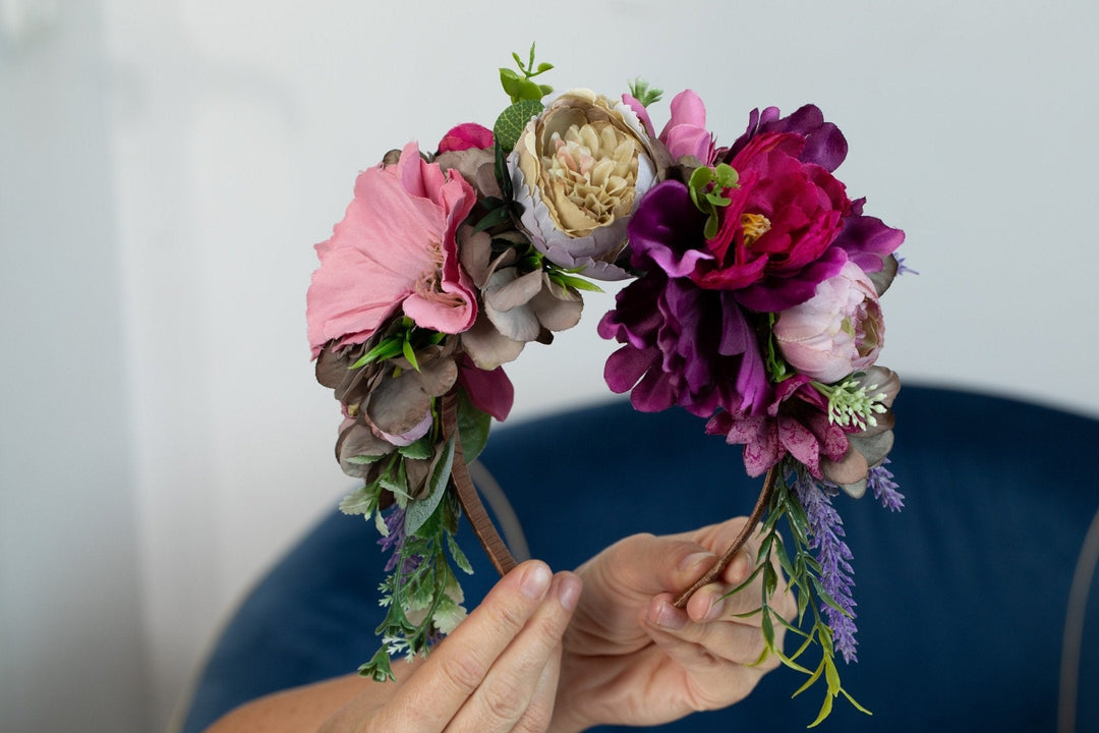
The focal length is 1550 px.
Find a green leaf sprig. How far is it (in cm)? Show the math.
Pixel: (712, 192)
Endpoints: (705, 237), (718, 163)
Span in pixels = sqrt((718 - 705)^2 + (237 - 163)^2) = 75 px
True span ≈ 3.0 cm
Distance from the camera = focal length * true span / span in pixels = 1550 * 3.0 / 75 = 62.0 cm
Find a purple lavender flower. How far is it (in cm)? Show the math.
Pixel: (681, 322)
Endpoints: (647, 199), (706, 416)
Span in pixels = sqrt((706 - 647)^2 + (416 - 199)^2) = 225 px
True span ≈ 9.0 cm
Distance from the camera = focal length * true span / span in pixels = 1550 * 9.0 / 225 = 62.0 cm
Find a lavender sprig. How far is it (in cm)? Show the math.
Pixel: (831, 559)
Endpoints: (805, 471), (853, 661)
Span in pixels = sqrt((853 - 805)^2 + (661 - 471)^2) = 196 px
True span ≈ 8.4 cm
Distance from the camera = focal length * true span / span in pixels = 1550 * 8.4 / 196 = 66.4 cm
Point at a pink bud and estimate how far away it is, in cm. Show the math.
Pixel: (833, 328)
Endpoints: (796, 370), (873, 285)
Span in pixels = sqrt((873 - 796)^2 + (370 - 285)^2) = 115 px
True span ≈ 4.6 cm
Distance from the camera = focal length * true span / span in pixels = 1550 * 4.6 / 115 = 62.0 cm
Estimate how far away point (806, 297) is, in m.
0.606
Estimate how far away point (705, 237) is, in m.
0.614
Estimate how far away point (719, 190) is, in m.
0.610
